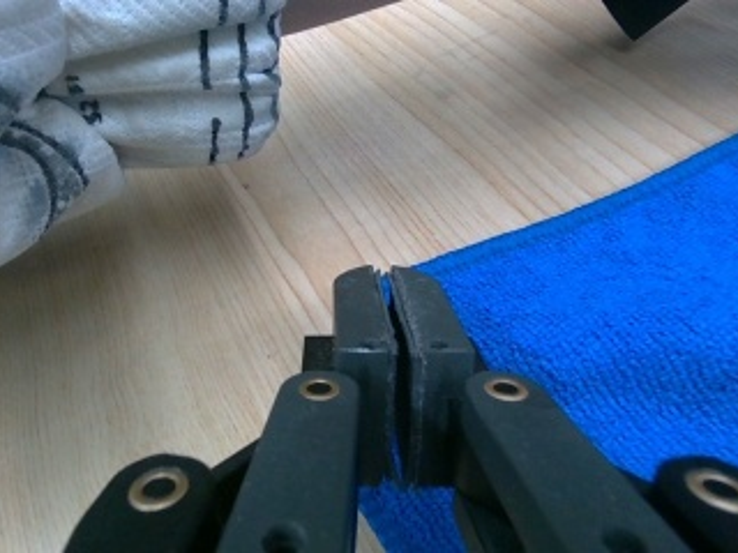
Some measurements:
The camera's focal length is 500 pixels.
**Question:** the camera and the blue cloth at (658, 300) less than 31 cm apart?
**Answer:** yes

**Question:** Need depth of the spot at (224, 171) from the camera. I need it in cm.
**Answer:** 17.8

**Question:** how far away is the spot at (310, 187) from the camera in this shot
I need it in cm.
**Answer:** 17.1

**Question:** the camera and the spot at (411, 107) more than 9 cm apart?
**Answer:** yes

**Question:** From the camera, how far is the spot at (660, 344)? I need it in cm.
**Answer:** 13.3

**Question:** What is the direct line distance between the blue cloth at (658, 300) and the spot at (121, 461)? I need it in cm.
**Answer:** 14.9

